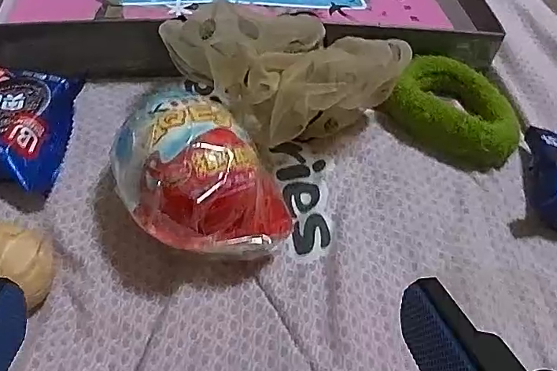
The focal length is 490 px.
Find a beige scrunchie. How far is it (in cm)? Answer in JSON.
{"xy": [289, 73], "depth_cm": 18.1}
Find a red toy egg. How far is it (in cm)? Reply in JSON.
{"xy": [199, 177], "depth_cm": 15.6}
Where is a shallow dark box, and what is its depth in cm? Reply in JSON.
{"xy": [85, 61], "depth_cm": 24.6}
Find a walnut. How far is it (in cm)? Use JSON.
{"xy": [12, 263], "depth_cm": 15.1}
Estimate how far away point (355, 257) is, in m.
0.179
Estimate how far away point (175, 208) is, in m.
0.156
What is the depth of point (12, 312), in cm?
10.4
